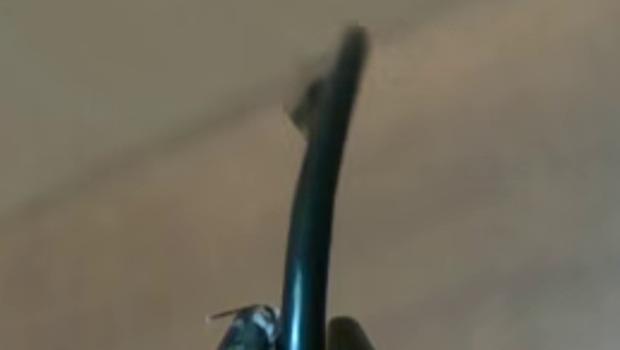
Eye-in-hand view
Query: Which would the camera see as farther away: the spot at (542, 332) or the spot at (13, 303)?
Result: spot at (13, 303)
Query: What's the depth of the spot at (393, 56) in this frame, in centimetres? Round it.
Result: 43
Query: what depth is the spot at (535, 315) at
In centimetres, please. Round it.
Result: 32
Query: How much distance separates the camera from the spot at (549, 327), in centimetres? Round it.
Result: 32
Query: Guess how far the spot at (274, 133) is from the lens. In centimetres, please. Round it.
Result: 47
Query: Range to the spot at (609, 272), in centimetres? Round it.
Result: 31
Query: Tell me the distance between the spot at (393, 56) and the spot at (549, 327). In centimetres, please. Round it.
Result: 18
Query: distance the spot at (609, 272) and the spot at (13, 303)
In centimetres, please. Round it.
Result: 44
